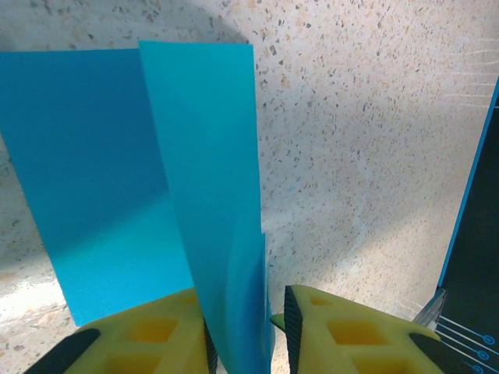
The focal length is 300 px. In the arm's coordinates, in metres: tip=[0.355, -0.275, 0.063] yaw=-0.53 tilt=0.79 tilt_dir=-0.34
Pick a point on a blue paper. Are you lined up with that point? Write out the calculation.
Blue paper: at (76, 128)
Going straight down, the gripper lands at: (169, 239)
Error right in the image: about -0.027 m
Error up in the image: about 0.049 m
Image right, in the arm's axes = (cos(yaw), sin(yaw)) = (cos(-0.53), sin(-0.53)) = (0.863, -0.506)
Image up, in the arm's axes = (-sin(yaw), cos(yaw)) = (0.506, 0.863)
Move = error right * image right + error up * image up = -0.027 * (0.863, -0.506) + 0.049 * (0.506, 0.863) = (0.001, 0.056) m
Target = tip + move = (0.355, -0.275) + (0.001, 0.056) = (0.356, -0.219) m
Distance to move = sqrt(0.001^2 + 0.056^2) = 0.056 m
Lined up (within 0.02 m)? 0.056 >= 0.02, so no
